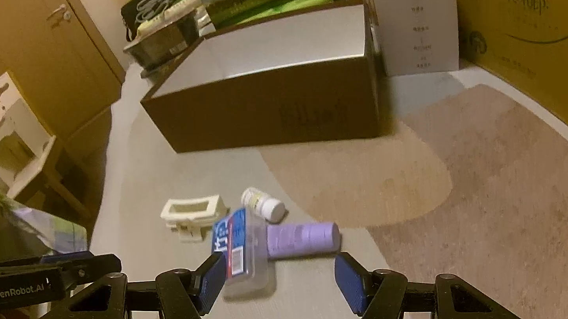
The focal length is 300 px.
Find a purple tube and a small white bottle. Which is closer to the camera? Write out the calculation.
Purple tube: at (301, 239), depth ≈ 27.8 cm
Small white bottle: at (263, 203), depth ≈ 32.3 cm
Comparison: 27.8 < 32.3
Answer: purple tube
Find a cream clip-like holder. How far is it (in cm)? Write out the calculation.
Pixel: (192, 210)
Edge pixels: (193, 198), (196, 241)
Apparent span = √((196 − 193)² + (241 − 198)²) = 43 px
Real span ≈ 5.3 cm
Distance from the camera = focal length × real span / apparent span = 300 × 5.3 / 43 = 37.0 cm
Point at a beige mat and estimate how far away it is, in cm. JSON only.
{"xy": [478, 171], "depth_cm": 28.1}
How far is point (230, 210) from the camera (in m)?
0.37
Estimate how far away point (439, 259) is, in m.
0.24
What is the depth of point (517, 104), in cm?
31.7
